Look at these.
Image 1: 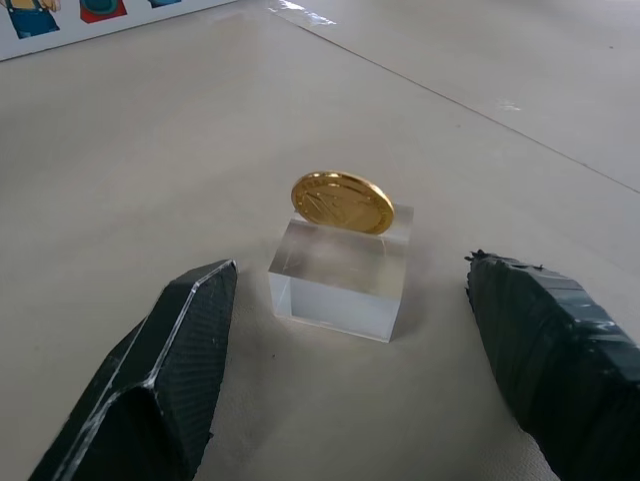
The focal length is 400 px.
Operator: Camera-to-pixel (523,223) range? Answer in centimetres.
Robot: 12.7 centimetres.
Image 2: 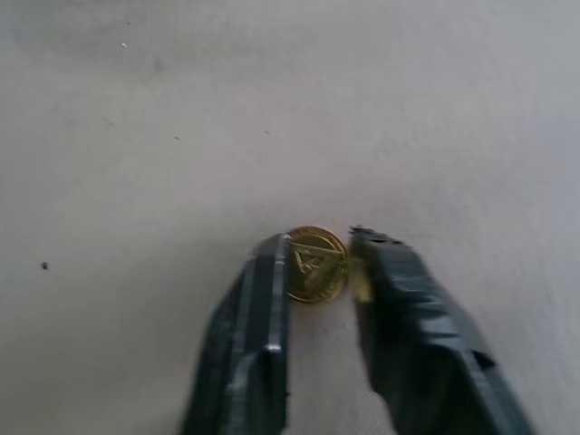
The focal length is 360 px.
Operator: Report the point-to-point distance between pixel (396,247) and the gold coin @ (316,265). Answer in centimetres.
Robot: 2.8 centimetres.
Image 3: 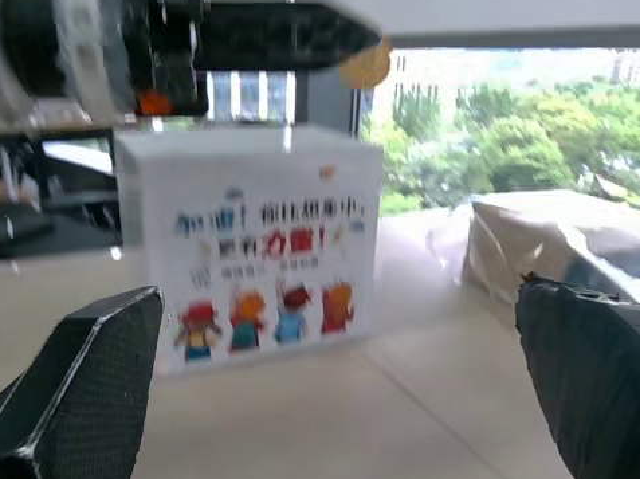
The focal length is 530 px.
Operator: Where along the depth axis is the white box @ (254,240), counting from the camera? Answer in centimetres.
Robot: 32.3 centimetres.
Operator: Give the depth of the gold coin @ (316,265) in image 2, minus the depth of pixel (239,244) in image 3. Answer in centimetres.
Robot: -21.5 centimetres.
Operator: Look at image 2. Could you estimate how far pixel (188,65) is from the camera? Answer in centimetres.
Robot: 13.0 centimetres.
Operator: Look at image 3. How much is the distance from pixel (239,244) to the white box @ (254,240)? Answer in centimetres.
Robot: 0.9 centimetres.
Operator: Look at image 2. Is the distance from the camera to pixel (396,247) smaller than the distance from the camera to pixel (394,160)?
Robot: Yes.
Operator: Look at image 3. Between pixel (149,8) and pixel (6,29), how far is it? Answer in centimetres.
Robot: 5.4 centimetres.
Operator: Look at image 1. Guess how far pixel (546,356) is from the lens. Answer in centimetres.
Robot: 6.7 centimetres.
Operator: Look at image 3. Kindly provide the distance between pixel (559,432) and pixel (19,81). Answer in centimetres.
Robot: 21.1 centimetres.
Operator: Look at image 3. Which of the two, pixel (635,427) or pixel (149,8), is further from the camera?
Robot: Pixel (149,8).
